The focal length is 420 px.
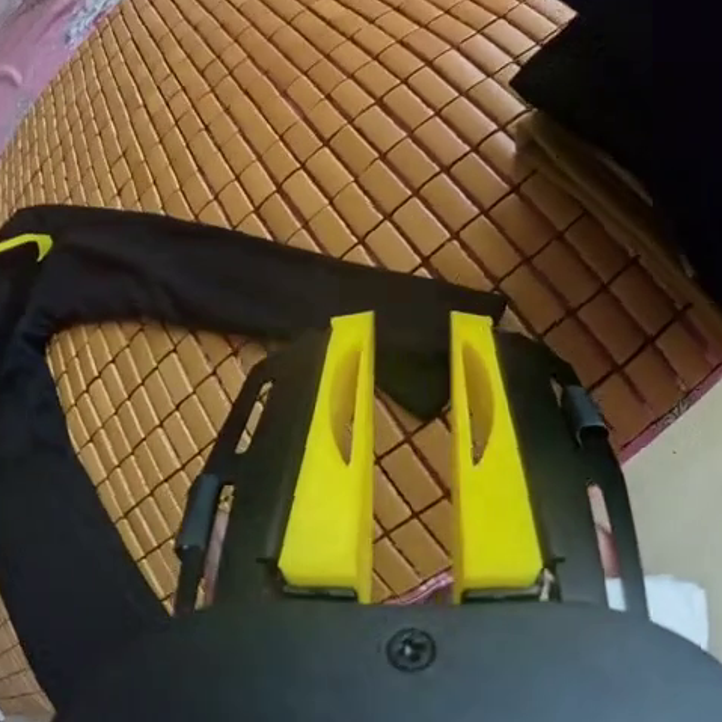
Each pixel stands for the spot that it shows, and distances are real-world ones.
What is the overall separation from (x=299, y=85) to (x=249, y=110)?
0.048 meters

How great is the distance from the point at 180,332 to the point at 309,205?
5.30 inches

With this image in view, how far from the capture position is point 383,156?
25.9 centimetres

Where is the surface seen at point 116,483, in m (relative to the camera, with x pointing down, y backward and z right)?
(0.106, -0.326, -0.209)

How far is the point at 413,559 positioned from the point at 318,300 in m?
0.168

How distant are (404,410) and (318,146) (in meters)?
0.192

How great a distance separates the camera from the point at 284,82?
297 millimetres

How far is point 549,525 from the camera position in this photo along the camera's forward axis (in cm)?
6.3

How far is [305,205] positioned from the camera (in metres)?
0.277

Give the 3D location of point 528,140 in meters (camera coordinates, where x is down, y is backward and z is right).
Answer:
(-0.127, -0.211, 0.096)

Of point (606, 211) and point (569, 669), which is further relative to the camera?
point (606, 211)

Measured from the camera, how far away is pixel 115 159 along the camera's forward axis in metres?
0.365

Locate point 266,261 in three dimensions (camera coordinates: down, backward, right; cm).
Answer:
(-6.6, -28.0, -6.6)

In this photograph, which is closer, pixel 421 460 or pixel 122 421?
pixel 421 460

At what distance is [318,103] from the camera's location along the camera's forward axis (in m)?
0.282

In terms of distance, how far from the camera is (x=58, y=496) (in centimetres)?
34.6

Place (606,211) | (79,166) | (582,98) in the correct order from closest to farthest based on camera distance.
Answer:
(582,98)
(606,211)
(79,166)

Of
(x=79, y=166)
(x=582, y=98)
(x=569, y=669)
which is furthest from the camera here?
(x=79, y=166)

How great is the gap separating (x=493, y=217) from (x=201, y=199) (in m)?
0.229

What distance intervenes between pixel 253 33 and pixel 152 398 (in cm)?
33.6

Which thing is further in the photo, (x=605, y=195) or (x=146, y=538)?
(x=146, y=538)

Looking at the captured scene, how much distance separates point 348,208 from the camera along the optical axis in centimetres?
26.5

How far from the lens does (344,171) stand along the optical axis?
268 mm
